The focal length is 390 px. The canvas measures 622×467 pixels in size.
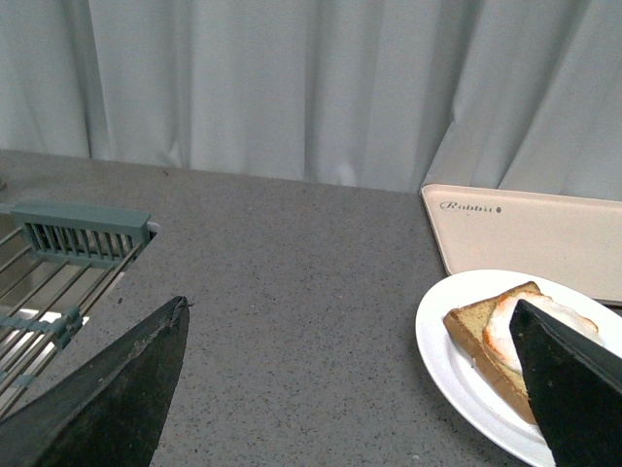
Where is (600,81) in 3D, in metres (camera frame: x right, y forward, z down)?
(0.413, 0.548, -0.225)

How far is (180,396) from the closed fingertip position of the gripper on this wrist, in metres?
0.275

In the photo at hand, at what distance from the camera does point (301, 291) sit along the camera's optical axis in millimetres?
445

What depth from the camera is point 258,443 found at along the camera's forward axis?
0.970ft

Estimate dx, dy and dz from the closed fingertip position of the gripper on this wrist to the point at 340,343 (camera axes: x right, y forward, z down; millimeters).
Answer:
(21, 282, 82)

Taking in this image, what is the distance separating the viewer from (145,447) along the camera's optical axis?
0.080 meters

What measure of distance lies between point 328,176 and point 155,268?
1.114 ft

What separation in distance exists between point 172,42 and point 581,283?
26.62 inches

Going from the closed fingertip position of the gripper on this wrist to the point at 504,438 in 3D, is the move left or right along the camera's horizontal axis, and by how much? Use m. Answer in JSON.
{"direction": "right", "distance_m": 0.134}

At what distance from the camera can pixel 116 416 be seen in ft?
0.226

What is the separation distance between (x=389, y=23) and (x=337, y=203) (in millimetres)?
267

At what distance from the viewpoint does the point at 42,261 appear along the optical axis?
0.551 meters

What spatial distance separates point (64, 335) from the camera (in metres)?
0.404

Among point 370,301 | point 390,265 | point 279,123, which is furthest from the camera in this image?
point 279,123

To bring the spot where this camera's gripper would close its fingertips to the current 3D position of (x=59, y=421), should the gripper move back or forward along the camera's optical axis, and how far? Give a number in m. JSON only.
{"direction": "back", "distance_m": 0.042}

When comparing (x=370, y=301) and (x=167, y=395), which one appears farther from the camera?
(x=370, y=301)

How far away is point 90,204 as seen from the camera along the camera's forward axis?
586 mm

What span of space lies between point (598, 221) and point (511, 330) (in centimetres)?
69.2

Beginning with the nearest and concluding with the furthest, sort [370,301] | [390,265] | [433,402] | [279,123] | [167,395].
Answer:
[167,395] < [433,402] < [370,301] < [390,265] < [279,123]

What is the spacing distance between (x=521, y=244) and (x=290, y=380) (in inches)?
16.25

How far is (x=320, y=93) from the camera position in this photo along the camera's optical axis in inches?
23.83

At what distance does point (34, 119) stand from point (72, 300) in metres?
0.391

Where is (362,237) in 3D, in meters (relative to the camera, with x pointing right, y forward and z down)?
(0.074, 0.551, -0.002)

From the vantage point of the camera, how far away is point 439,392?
0.344m

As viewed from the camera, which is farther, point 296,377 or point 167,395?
point 296,377

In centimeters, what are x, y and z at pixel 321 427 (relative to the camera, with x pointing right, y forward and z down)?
(0.8, 31.0, 15.1)

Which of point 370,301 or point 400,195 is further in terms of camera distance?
point 400,195
